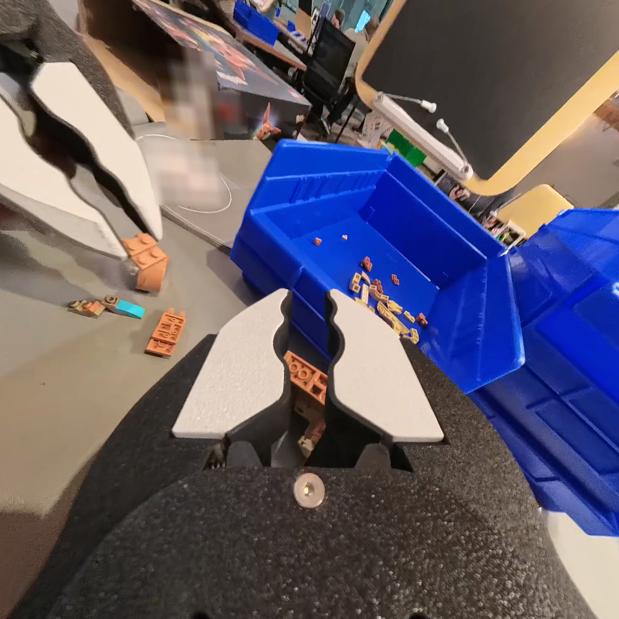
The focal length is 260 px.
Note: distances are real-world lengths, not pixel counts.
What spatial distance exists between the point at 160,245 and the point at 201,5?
2.428m

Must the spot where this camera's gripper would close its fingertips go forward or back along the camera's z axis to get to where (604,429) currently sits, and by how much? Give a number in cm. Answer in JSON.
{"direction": "forward", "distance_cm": 6.3}

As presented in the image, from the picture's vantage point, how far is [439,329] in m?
0.286

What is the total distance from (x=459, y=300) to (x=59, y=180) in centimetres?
36.0

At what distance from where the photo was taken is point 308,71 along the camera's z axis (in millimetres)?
3009

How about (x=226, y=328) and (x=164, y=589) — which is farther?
(x=226, y=328)

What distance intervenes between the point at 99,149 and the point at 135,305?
9.8 cm

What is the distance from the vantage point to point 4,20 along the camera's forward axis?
0.116m

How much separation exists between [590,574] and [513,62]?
25.23 inches

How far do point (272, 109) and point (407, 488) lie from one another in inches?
22.50

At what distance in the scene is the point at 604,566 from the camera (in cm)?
27.1

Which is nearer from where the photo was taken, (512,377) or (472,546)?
(472,546)

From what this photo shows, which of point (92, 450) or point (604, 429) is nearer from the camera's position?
point (92, 450)

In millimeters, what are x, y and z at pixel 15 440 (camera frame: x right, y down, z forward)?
(-144, 64, 127)

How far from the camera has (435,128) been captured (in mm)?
440

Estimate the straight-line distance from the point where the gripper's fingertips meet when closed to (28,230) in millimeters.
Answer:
214

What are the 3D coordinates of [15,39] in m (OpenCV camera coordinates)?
(-0.136, -0.125, 0.120)

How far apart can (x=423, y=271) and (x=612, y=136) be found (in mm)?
6855

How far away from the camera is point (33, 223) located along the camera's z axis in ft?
0.631

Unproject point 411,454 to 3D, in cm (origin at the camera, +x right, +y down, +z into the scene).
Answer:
(2.4, 3.4, 6.0)

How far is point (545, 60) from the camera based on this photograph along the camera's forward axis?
1.223ft

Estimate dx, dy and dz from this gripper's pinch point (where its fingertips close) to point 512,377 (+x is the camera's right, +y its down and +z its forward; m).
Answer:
(0.180, 0.068, 0.086)

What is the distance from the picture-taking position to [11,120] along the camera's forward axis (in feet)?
0.376

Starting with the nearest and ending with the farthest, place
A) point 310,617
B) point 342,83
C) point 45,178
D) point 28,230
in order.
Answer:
point 310,617
point 45,178
point 28,230
point 342,83

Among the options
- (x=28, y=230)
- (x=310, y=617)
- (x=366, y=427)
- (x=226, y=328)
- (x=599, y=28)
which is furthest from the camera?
(x=599, y=28)

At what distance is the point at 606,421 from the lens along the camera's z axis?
205 mm

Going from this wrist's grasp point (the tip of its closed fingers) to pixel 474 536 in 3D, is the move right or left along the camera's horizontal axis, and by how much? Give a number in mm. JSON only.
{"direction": "right", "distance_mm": 29}
